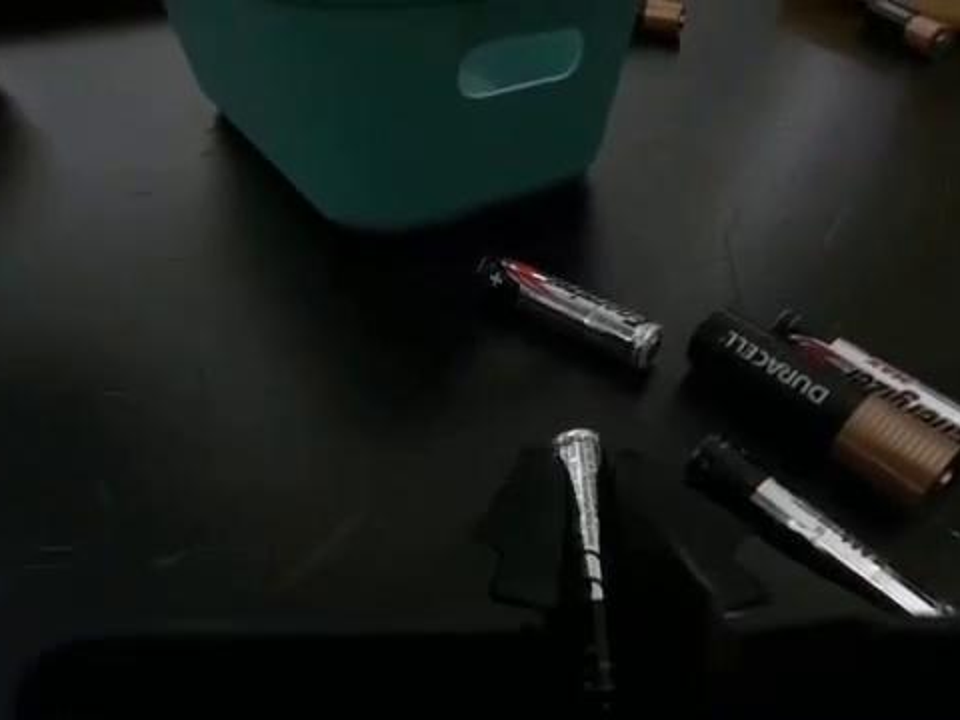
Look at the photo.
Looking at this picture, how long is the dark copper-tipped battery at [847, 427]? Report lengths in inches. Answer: 1.8
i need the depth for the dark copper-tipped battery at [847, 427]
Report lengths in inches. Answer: 3.9
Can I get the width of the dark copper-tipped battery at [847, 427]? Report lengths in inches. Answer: 0.5
